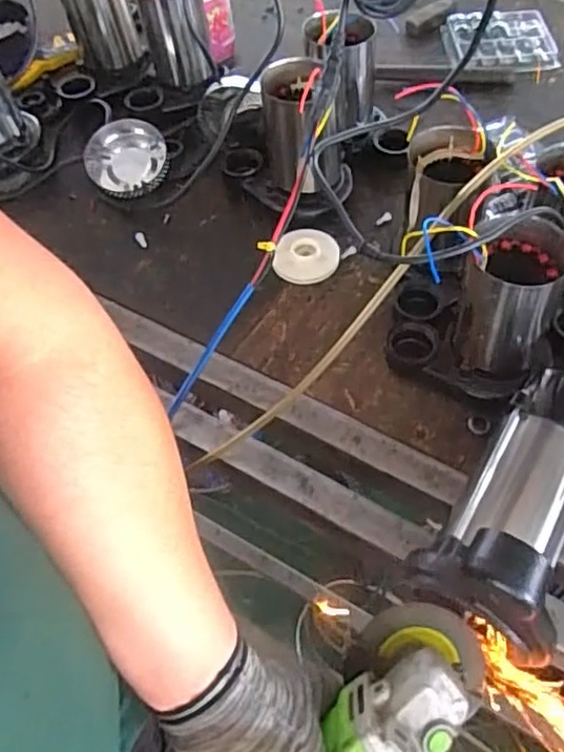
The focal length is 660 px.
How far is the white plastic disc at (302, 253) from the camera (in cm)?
79.9
